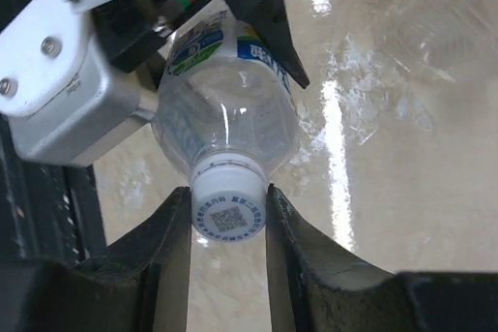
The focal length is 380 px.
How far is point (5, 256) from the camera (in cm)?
41.9
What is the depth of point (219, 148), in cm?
15.9
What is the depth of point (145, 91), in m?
0.12
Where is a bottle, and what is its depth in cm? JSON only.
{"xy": [226, 123], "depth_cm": 16.7}
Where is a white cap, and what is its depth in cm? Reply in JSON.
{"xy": [228, 181], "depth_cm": 14.1}
